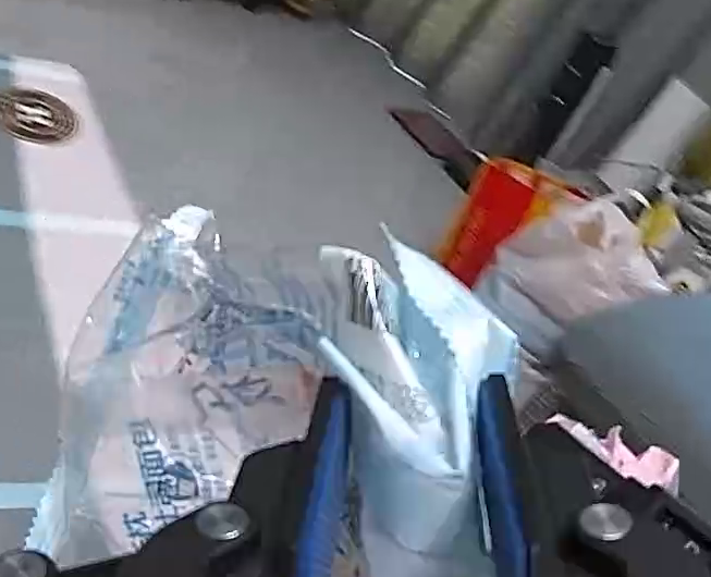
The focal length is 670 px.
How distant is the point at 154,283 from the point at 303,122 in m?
1.797

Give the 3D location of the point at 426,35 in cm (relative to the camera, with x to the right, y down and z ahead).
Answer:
(28.9, -106.3, 266.9)

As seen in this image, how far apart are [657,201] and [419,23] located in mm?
1610

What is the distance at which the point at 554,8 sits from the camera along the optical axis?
2230 mm

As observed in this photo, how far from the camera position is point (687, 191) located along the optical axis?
4.637ft

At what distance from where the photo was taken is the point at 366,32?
289.0cm

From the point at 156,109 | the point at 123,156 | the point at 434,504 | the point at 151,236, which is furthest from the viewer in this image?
the point at 156,109

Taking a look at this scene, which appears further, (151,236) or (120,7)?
(120,7)

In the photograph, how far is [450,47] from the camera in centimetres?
258.5

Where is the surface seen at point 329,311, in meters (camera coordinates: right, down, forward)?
(-0.005, 0.005, 0.131)

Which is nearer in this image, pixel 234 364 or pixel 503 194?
pixel 234 364

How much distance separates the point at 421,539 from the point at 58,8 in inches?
74.49

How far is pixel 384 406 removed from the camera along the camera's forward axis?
116mm

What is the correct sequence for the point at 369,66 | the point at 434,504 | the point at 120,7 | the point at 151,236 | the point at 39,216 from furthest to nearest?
1. the point at 369,66
2. the point at 120,7
3. the point at 39,216
4. the point at 151,236
5. the point at 434,504

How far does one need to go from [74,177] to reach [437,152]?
1.812 m

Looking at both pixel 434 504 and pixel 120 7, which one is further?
pixel 120 7

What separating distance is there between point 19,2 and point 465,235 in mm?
1314

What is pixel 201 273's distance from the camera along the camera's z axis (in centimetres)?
14.4

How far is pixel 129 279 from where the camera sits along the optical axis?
0.143m

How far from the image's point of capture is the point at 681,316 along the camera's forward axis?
1.052m

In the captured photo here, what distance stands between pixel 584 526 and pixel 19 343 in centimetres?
38.3

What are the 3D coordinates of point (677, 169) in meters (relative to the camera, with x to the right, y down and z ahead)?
(0.994, -0.358, 1.879)

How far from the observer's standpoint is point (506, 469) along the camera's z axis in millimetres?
90
